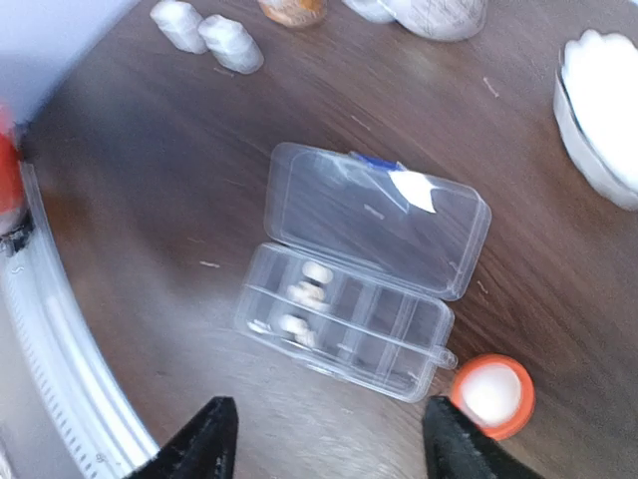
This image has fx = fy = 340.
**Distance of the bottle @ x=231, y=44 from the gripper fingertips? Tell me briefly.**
The distance from the fingertips to the bottle @ x=231, y=44 is 30.3cm.

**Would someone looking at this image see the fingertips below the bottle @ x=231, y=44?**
Yes.

